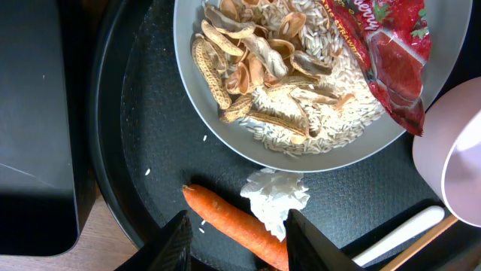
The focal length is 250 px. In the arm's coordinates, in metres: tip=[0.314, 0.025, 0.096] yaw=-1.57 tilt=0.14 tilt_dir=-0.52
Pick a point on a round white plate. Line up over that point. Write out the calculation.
Round white plate: at (391, 135)
Where the gripper would land: (231, 144)
Gap right in the image ~ 0.120 m
Gap up in the image ~ 0.005 m
Image right, in the arm's axes = (cos(yaw), sin(yaw)) = (cos(-1.57), sin(-1.57)) = (0.001, -1.000)
Image up, in the arm's axes = (-sin(yaw), cos(yaw)) = (1.000, 0.001)
Move = gap right * image right + gap up * image up = 0.120 * (0.001, -1.000) + 0.005 * (1.000, 0.001) = (0.005, -0.120) m
Target = tip + move = (0.314, 0.025) + (0.005, -0.120) = (0.319, -0.095) m
Length of the move = sqrt(0.005**2 + (-0.120)**2) = 0.120 m
Already lined up (within 0.02 m)? 0.120 >= 0.02, so no
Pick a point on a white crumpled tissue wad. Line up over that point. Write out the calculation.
White crumpled tissue wad: at (277, 196)
Where the gripper would land: (231, 144)
Gap right in the image ~ 0.033 m
Gap up in the image ~ -0.036 m
Image right, in the arm's axes = (cos(yaw), sin(yaw)) = (cos(-1.57), sin(-1.57)) = (0.001, -1.000)
Image up, in the arm's axes = (-sin(yaw), cos(yaw)) = (1.000, 0.001)
Move = gap right * image right + gap up * image up = 0.033 * (0.001, -1.000) + (-0.036) * (1.000, 0.001) = (-0.036, -0.033) m
Target = tip + move = (0.314, 0.025) + (-0.036, -0.033) = (0.278, -0.008) m
Length of the move = sqrt((-0.036)**2 + (-0.033)**2) = 0.049 m
Already lined up (within 0.02 m)? 0.049 >= 0.02, so no
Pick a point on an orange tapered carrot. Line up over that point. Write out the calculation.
Orange tapered carrot: at (234, 218)
Where the gripper would land: (231, 144)
Gap right in the image ~ 0.002 m
Gap up in the image ~ -0.064 m
Image right, in the arm's axes = (cos(yaw), sin(yaw)) = (cos(-1.57), sin(-1.57)) = (0.001, -1.000)
Image up, in the arm's axes = (-sin(yaw), cos(yaw)) = (1.000, 0.001)
Move = gap right * image right + gap up * image up = 0.002 * (0.001, -1.000) + (-0.064) * (1.000, 0.001) = (-0.064, -0.002) m
Target = tip + move = (0.314, 0.025) + (-0.064, -0.002) = (0.250, 0.023) m
Length of the move = sqrt((-0.064)**2 + (-0.002)**2) = 0.064 m
Already lined up (within 0.02 m)? 0.064 >= 0.02, so no
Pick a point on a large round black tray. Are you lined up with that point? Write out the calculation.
Large round black tray: at (150, 150)
Where the gripper would land: (231, 144)
Gap right in the image ~ -0.063 m
Gap up in the image ~ -0.011 m
Image right, in the arm's axes = (cos(yaw), sin(yaw)) = (cos(-1.57), sin(-1.57)) = (0.001, -1.000)
Image up, in the arm's axes = (-sin(yaw), cos(yaw)) = (1.000, 0.001)
Move = gap right * image right + gap up * image up = -0.063 * (0.001, -1.000) + (-0.011) * (1.000, 0.001) = (-0.011, 0.063) m
Target = tip + move = (0.314, 0.025) + (-0.011, 0.063) = (0.303, 0.088) m
Length of the move = sqrt((-0.011)**2 + 0.063**2) = 0.064 m
Lined up (within 0.02 m)? 0.064 >= 0.02, so no
